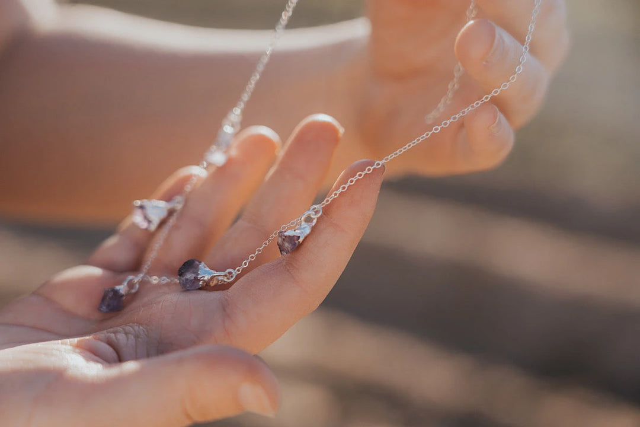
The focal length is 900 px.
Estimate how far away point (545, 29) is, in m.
0.250
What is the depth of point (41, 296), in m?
0.246
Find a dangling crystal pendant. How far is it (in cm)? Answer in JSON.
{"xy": [154, 212], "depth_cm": 27.9}
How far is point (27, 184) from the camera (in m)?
0.326
